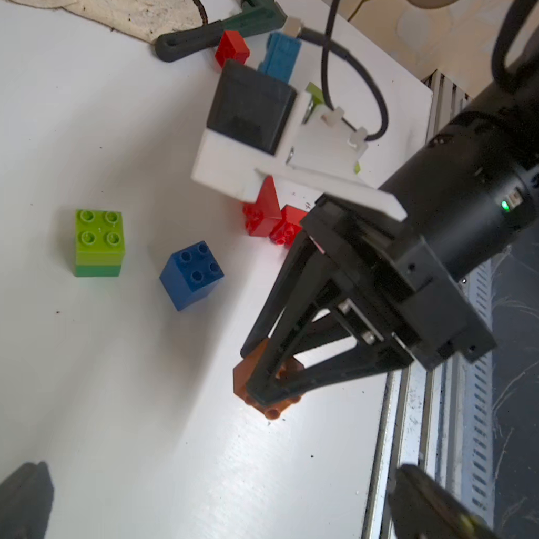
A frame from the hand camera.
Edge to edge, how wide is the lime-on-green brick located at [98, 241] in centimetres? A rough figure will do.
around 3 cm
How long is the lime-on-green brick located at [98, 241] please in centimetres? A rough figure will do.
around 5 cm
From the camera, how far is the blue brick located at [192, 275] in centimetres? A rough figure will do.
around 26 cm
